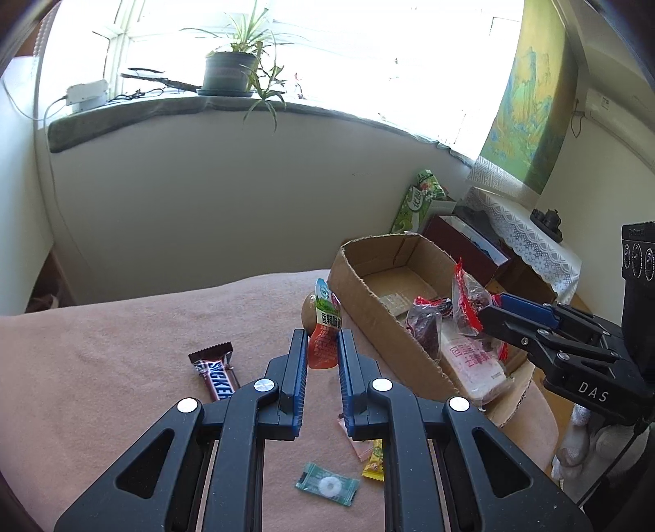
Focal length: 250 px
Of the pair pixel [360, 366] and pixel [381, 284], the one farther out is pixel [381, 284].
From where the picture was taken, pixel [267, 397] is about 7.4 centimeters away.
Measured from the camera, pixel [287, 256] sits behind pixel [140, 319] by 61.9 centimeters.
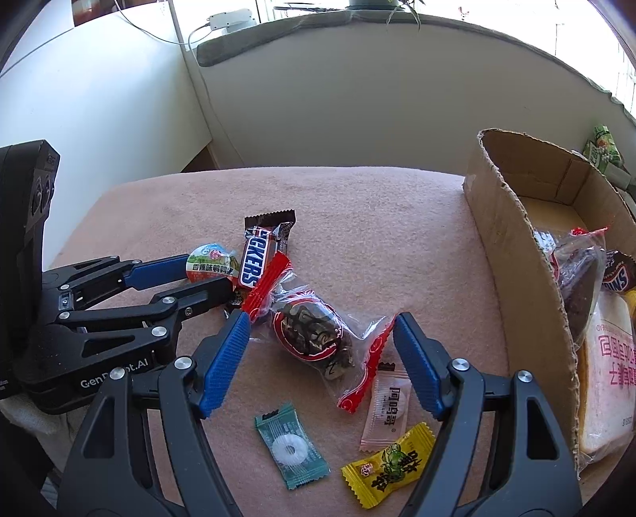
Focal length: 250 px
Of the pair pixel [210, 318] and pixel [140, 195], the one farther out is pixel [140, 195].
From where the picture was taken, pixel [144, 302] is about 16.5 centimeters away.
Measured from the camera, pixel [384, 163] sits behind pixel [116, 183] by 25.0 centimeters.
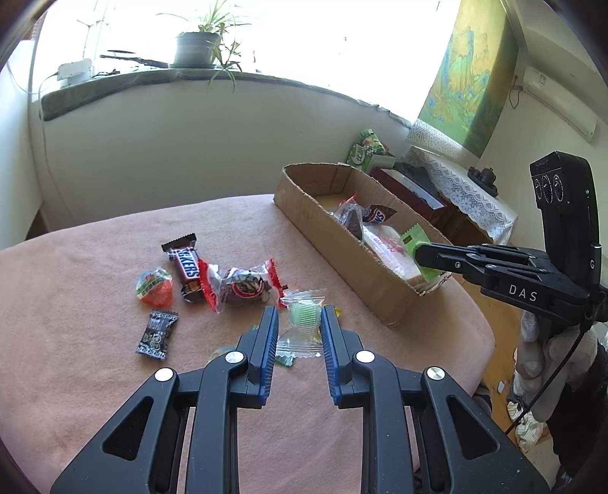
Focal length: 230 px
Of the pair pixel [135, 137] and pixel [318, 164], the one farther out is pixel [135, 137].
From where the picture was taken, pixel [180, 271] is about 21.3 centimeters away.
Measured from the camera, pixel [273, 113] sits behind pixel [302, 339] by 53.6 centimeters.
